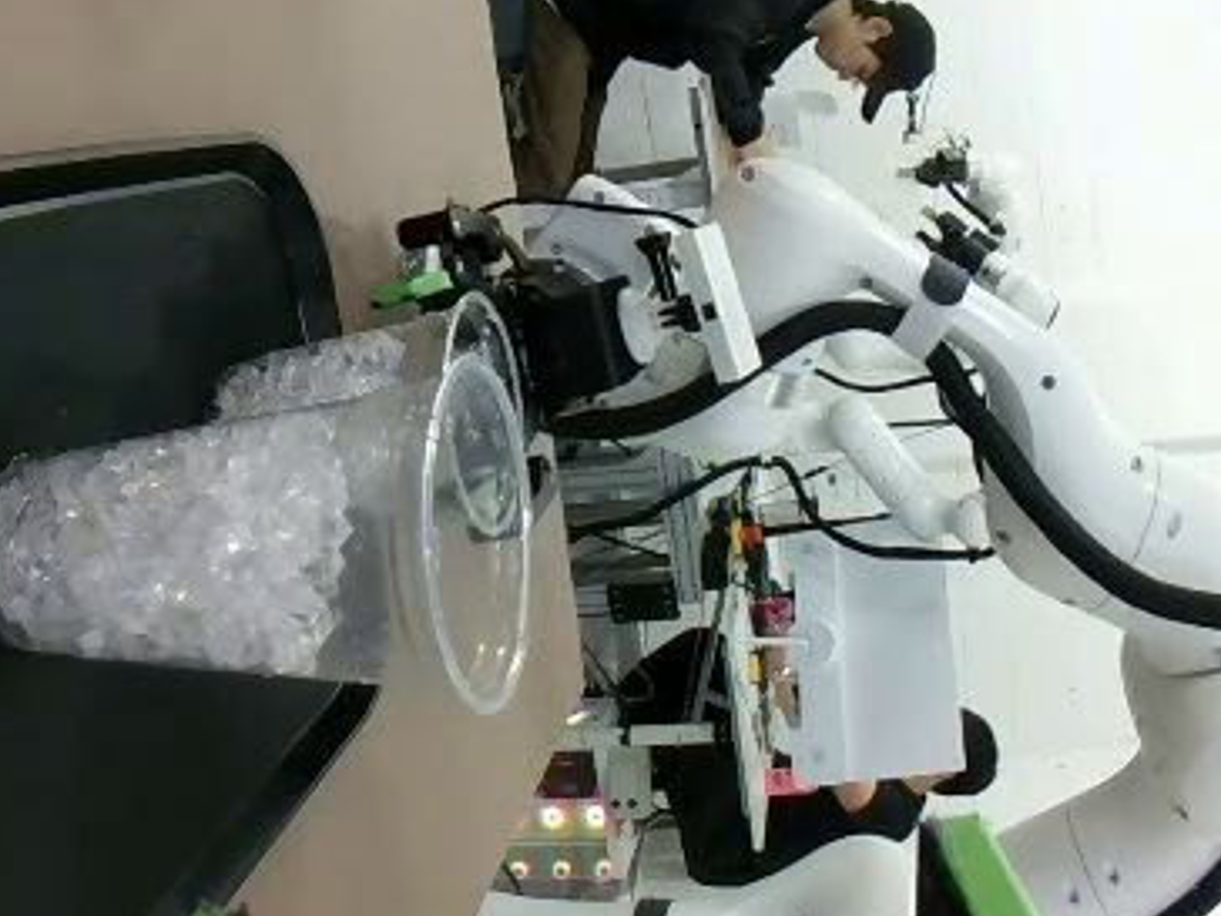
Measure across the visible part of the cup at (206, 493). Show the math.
Real size ~ 15.6 cm
Endpoints: (10, 466), (528, 538)
Apparent size = sqrt((528 - 10)**2 + (538 - 466)**2) = 523 px
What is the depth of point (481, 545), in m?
0.342
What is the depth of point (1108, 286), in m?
3.712
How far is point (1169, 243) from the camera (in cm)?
360.2
